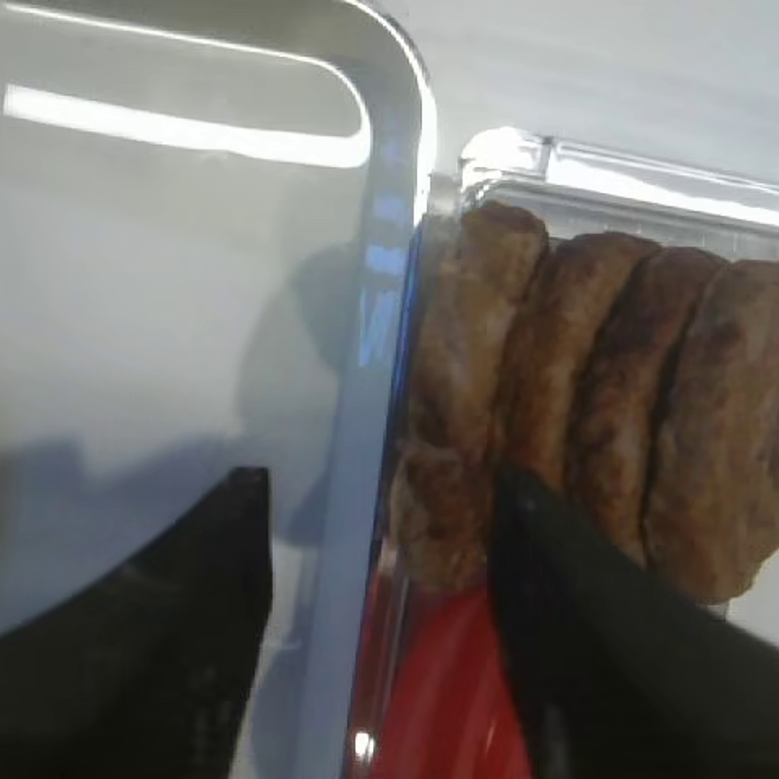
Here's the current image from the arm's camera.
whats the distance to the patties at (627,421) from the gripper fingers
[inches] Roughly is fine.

3 in

